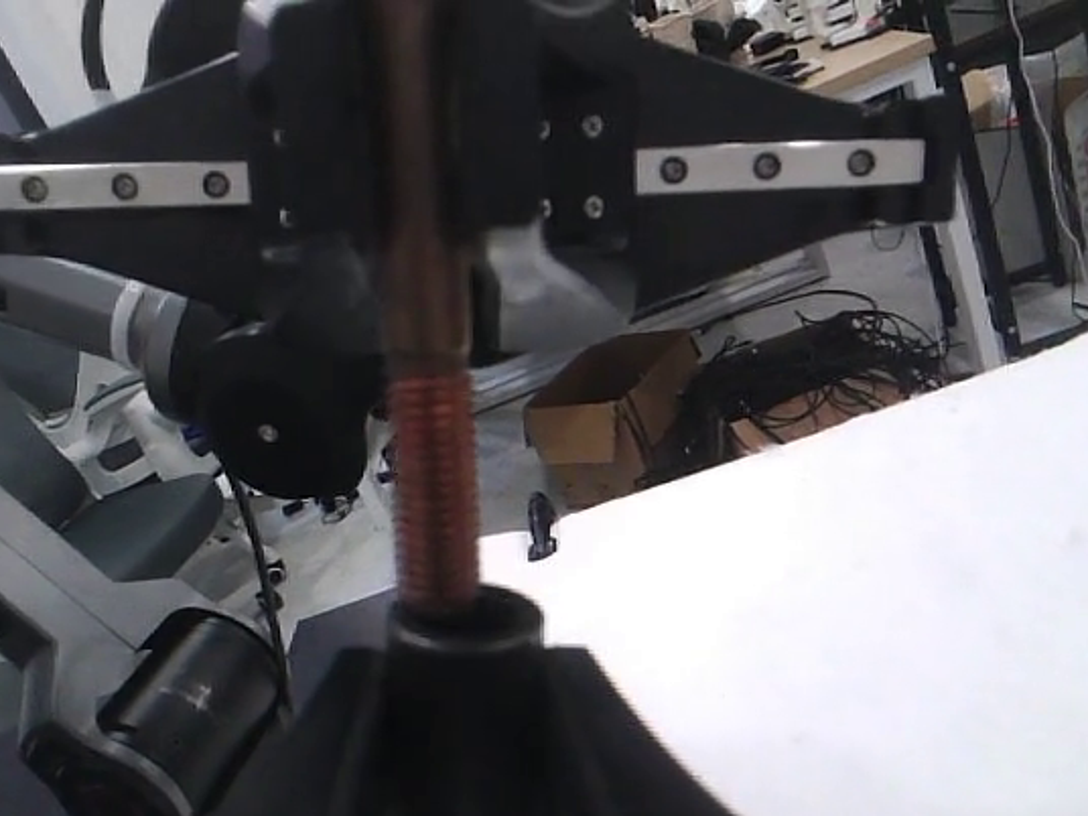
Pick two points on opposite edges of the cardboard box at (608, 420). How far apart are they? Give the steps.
Physical span ≈ 40.9 cm
Edge pixels: (550, 474), (693, 342)
Apparent span = √((693 − 550)² + (474 − 342)²) = 195 px
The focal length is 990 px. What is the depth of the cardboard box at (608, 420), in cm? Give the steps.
Depth = focal length × physical span ÷ apparent span = 990 × 40.9 ÷ 195 = 207.6 cm
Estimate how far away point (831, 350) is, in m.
1.877
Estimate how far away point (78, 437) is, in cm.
242.7
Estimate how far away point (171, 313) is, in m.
0.320
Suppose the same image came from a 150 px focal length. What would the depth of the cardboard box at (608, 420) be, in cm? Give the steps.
Depth = focal length × physical span ÷ apparent span = 150 × 40.9 ÷ 195 = 31.5 cm
